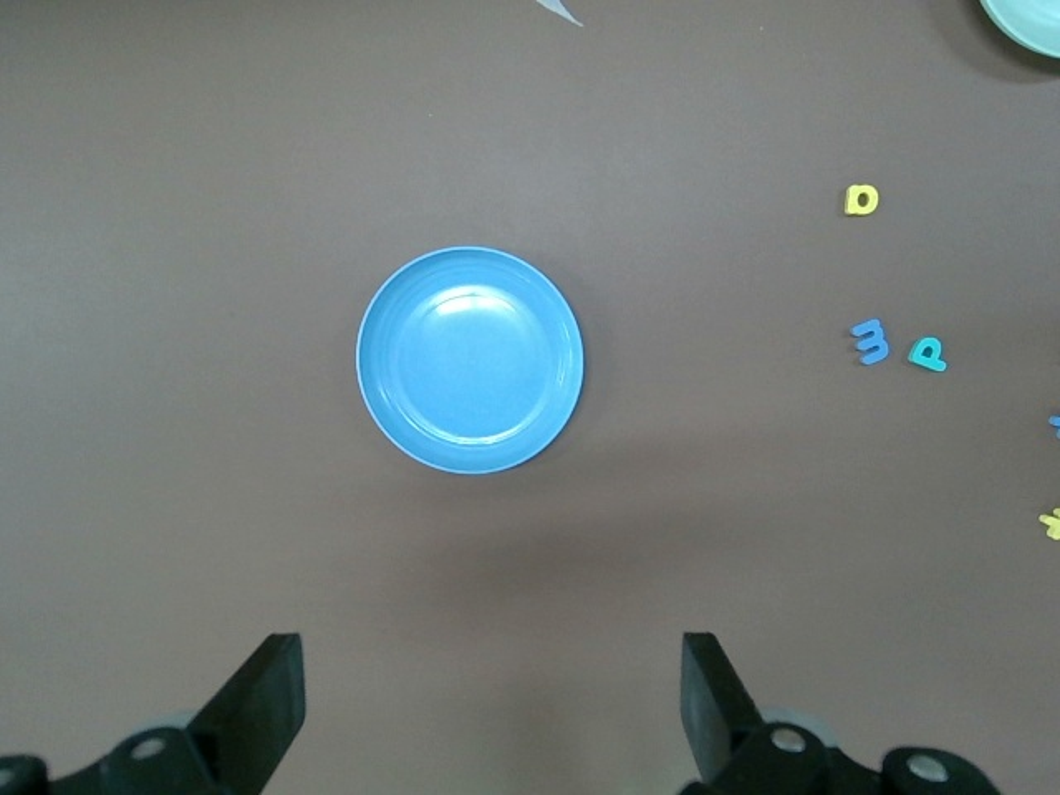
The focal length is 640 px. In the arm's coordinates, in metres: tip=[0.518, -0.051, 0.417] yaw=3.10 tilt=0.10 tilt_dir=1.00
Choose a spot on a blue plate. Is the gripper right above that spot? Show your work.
Blue plate: at (469, 340)
Spot straight below the gripper: (547, 391)
Error right in the picture ≈ -0.069 m
Error up in the picture ≈ 0.047 m
Picture right, in the arm's axes = (cos(yaw), sin(yaw)) = (cos(3.10), sin(3.10)) = (-0.999, 0.042)
Picture up, in the arm's axes = (-sin(yaw), cos(yaw)) = (-0.042, -0.999)
Move = error right × picture right + error up × picture up = -0.069 × (-0.999, 0.042) + 0.047 × (-0.042, -0.999) = (0.067, -0.050) m
New position = tip + move = (0.518, -0.051) + (0.067, -0.050) = (0.585, -0.101) m
Distance to move = √(0.067² + (-0.050)²) = 0.084 m
Lined up (within 0.02 m)? 0.084 ≥ 0.02, so no
